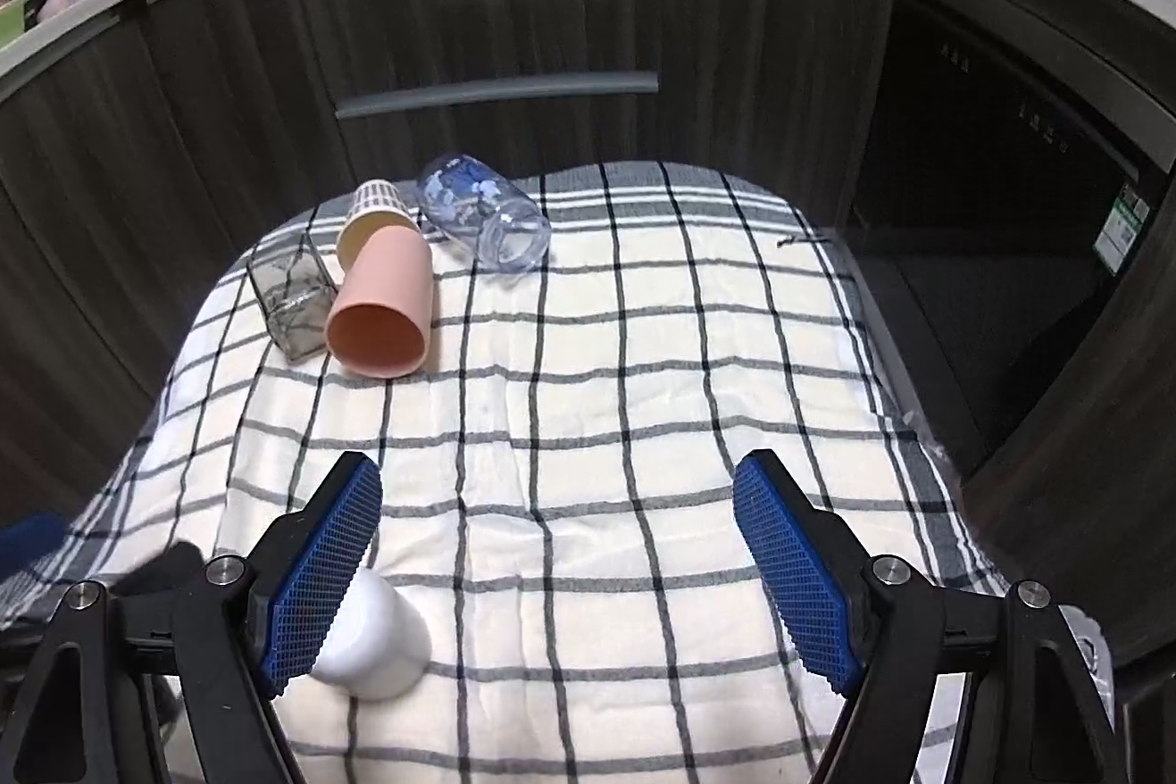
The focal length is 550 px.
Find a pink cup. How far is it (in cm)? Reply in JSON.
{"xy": [377, 329], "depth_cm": 39.0}
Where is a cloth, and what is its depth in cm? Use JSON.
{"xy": [615, 692], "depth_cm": 22.8}
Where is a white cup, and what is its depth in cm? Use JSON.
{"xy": [377, 639], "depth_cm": 20.4}
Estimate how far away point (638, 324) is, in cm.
40.7
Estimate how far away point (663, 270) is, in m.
0.444
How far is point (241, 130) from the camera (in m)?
0.942
